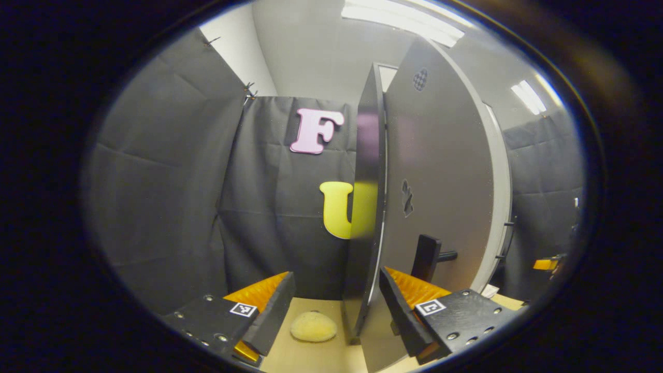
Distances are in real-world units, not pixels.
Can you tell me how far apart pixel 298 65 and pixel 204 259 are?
275.1 centimetres

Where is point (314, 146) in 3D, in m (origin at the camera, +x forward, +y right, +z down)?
(0.915, -0.101, -0.282)

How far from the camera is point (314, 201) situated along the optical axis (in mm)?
851

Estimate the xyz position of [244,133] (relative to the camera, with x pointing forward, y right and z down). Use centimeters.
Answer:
(84.2, -52.1, -37.9)

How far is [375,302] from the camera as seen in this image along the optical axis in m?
0.288

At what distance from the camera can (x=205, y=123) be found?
57.5 centimetres

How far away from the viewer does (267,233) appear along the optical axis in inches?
30.57

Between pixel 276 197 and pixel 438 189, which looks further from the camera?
pixel 276 197

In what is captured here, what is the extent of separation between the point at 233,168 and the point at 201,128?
0.320 m

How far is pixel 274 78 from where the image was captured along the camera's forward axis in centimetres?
202.5

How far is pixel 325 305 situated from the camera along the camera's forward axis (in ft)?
2.416

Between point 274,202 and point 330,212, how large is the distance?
0.956 ft

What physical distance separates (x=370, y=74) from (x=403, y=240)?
0.548m

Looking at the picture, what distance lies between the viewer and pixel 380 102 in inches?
13.82

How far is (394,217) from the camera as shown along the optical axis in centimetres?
29.4

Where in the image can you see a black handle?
[426, 257]

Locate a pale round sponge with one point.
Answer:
(313,327)

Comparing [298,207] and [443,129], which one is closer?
[443,129]
